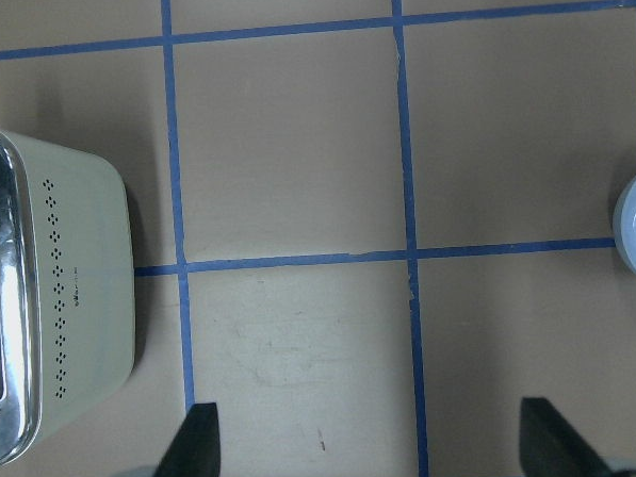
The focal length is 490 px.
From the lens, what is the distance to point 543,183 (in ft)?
1.611

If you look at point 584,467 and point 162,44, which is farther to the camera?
point 162,44

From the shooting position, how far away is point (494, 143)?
0.493m

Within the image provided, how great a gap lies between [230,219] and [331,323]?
149 millimetres

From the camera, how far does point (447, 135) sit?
49.6 centimetres

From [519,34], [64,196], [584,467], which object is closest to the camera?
[584,467]

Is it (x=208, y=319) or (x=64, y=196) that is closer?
(x=64, y=196)

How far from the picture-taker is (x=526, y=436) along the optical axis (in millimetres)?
140

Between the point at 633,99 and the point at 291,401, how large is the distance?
1.511ft

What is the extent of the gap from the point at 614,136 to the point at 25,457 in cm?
69.8

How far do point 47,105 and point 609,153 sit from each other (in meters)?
0.580

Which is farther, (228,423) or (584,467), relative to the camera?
(228,423)

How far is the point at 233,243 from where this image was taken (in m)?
0.514

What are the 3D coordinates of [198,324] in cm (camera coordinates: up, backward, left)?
(-8.9, -51.8, 12.4)

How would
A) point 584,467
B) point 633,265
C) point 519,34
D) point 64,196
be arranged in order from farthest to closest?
point 519,34 → point 633,265 → point 64,196 → point 584,467

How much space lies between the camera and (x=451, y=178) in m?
0.497

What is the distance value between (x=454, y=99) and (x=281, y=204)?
0.672 feet

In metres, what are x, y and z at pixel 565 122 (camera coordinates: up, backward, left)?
(0.116, -0.488, -0.247)

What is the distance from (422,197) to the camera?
0.500m

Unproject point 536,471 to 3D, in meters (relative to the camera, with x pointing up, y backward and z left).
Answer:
(-0.063, -0.134, -0.059)

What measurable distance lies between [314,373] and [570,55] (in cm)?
41.1

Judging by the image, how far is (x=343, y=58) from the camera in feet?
1.645

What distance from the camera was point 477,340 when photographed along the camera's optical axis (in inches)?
19.64
